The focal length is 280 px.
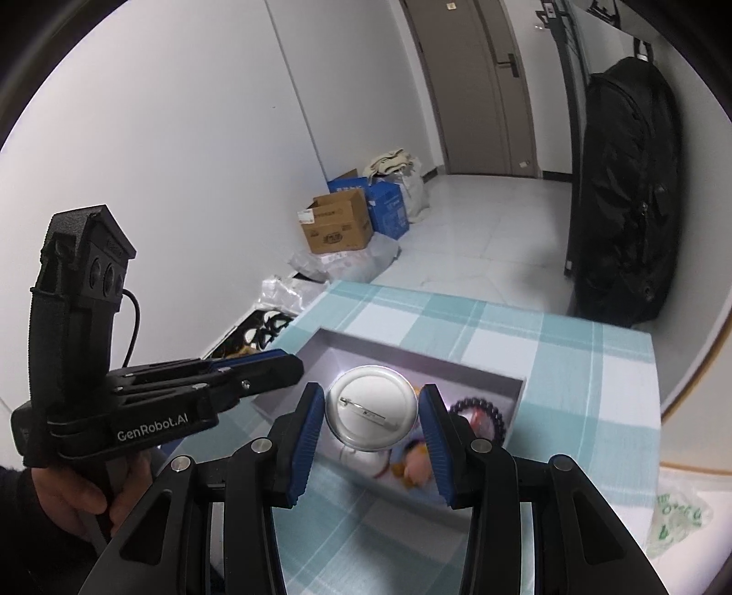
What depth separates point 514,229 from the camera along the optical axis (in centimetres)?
127.6

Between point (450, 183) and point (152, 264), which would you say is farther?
point (450, 183)

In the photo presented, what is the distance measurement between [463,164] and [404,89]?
0.85 meters

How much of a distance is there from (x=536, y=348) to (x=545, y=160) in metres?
2.28

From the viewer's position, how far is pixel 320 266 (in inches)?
45.99

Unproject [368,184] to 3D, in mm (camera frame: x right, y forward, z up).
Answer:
(-18, 1191, 610)

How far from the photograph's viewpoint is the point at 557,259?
1.01 metres

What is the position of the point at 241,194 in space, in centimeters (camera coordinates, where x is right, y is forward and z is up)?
(-52.2, 96.2, 49.0)

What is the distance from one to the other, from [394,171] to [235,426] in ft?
4.55

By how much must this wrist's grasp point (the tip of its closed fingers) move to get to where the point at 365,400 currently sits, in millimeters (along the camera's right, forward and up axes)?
(-4, -6, -1)

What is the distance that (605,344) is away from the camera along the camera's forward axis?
0.707ft

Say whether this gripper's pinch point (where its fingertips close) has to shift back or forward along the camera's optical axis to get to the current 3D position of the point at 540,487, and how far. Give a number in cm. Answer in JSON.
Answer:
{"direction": "back", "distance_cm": 7.0}

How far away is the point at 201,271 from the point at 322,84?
1122 millimetres

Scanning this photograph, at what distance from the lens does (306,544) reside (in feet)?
0.52

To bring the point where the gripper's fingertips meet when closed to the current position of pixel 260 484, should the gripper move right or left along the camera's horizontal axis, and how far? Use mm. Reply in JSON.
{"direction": "left", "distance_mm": 30}

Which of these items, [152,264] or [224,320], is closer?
[152,264]

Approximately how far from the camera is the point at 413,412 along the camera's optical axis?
121 millimetres

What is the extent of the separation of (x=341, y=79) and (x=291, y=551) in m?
1.83

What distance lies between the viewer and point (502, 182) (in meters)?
1.85

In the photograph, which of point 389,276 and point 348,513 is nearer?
point 348,513

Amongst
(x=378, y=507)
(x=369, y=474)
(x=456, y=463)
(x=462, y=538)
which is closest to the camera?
(x=456, y=463)

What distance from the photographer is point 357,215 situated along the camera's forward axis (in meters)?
1.11

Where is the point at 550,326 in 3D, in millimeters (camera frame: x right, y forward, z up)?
(190, 260, -9)

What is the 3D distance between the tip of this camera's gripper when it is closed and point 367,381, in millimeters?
8

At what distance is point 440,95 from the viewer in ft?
5.81

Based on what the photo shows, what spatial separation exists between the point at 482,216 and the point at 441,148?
43.99 inches

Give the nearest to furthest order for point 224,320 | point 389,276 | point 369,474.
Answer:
point 369,474
point 224,320
point 389,276
